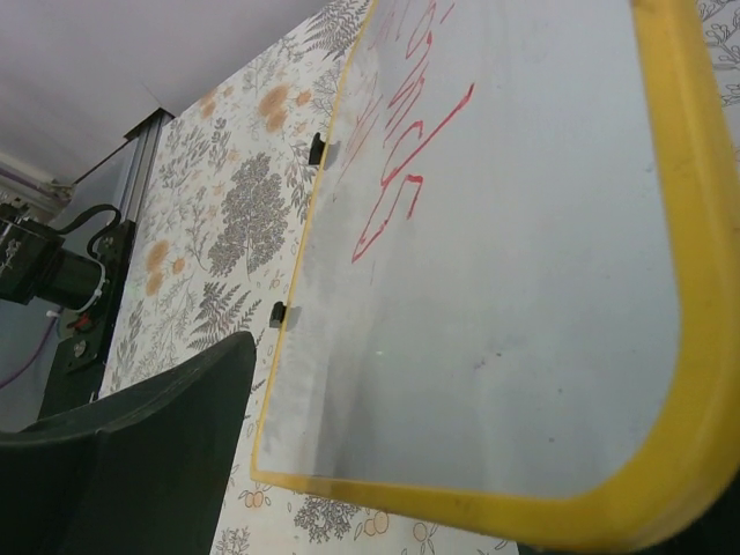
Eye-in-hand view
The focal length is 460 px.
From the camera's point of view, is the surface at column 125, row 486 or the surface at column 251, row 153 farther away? The surface at column 251, row 153
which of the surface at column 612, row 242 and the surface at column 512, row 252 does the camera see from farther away The surface at column 512, row 252
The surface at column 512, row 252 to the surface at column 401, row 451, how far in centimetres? Roughly 4.8 cm
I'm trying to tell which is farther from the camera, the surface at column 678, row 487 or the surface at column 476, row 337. The surface at column 476, row 337
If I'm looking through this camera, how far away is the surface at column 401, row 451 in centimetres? Roughly 9.6 cm
